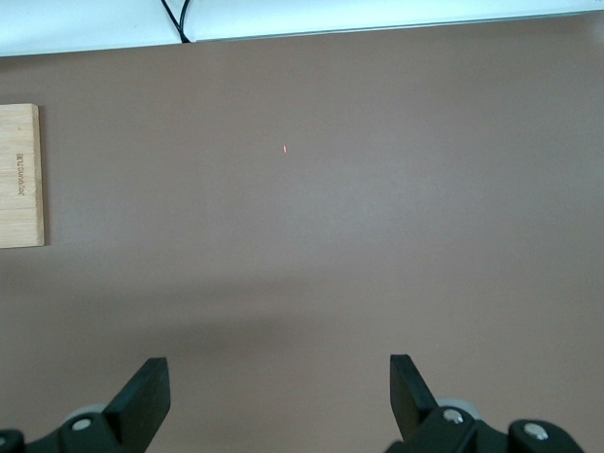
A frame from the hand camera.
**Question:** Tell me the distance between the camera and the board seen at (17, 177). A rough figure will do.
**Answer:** About 25 inches.

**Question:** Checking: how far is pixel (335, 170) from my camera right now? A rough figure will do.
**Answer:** About 25 inches.

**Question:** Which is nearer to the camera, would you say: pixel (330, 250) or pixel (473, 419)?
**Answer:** Pixel (473, 419).

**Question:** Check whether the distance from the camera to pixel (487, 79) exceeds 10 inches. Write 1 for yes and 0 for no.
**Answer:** 1

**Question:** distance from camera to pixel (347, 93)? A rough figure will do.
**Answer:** About 25 inches.

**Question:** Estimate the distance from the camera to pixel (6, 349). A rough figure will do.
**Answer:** About 25 inches.

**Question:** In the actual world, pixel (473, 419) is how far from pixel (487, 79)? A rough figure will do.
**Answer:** About 26 inches.

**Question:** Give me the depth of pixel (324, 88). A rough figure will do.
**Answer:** About 25 inches.

